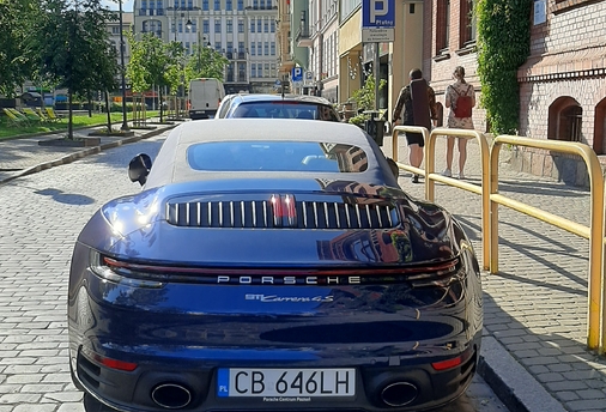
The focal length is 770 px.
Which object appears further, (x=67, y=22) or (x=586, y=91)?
(x=67, y=22)

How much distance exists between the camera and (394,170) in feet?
17.9

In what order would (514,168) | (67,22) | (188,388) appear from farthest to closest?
(67,22) → (514,168) → (188,388)

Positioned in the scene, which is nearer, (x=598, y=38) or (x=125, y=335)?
(x=125, y=335)

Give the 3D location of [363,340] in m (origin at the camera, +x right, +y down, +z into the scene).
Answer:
(0.24, 0.54, 3.09)

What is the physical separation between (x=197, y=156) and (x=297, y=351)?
1657 mm

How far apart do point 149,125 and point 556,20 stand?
30.2 metres

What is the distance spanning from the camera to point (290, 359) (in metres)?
3.06

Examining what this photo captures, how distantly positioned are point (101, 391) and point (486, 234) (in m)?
3.90

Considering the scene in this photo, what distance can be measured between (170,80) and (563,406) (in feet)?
140

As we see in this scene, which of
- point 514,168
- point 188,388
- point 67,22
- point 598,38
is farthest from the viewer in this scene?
point 67,22

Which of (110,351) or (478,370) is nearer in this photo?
(110,351)

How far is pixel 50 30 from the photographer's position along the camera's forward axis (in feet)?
78.5

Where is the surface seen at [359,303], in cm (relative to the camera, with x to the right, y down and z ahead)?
(23, 39, 310)

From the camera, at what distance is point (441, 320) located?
321 cm

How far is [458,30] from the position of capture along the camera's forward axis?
20019 mm

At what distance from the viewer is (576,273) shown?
6456mm

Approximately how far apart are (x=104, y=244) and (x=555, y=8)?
11.7 m

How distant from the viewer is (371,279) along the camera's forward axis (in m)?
3.16

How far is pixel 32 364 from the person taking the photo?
15.0 feet

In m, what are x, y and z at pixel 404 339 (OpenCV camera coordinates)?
(0.41, 0.54, 3.12)

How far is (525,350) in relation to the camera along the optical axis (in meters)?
4.56

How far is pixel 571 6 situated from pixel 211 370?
11336 mm
